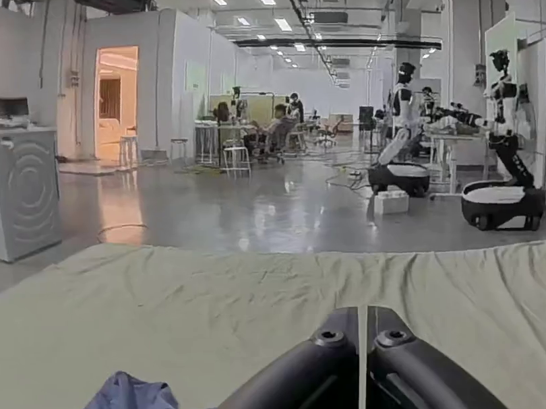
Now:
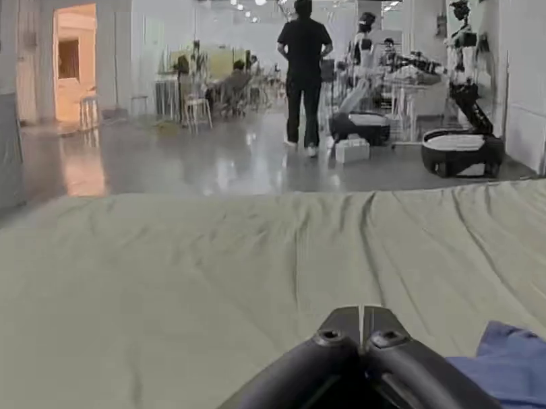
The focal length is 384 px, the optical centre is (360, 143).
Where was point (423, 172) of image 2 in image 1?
[463, 225]
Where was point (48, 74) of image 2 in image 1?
[88, 112]
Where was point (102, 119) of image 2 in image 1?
[141, 160]
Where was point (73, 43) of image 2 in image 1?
[114, 83]
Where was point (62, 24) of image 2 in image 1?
[104, 63]
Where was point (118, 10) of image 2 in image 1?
[160, 53]
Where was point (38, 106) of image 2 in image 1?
[78, 143]
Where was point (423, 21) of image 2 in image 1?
[462, 70]
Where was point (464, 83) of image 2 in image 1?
[504, 134]
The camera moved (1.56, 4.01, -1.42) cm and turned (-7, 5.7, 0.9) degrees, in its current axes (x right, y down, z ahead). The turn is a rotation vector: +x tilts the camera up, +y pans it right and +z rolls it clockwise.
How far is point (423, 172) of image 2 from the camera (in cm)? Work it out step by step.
Match in image 1: (463, 225)
Lens distortion: small
Corrected for the turn = (463, 225) rotated by (7, -5.7, -0.9) degrees = (422, 174)
Disparity in y = 174 - 172 = 2 px, too small to triangulate
Depth ≈ 340.6 cm
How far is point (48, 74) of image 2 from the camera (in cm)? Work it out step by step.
Match in image 1: (88, 112)
Lens distortion: too large to triangulate
Depth ≈ 584.2 cm
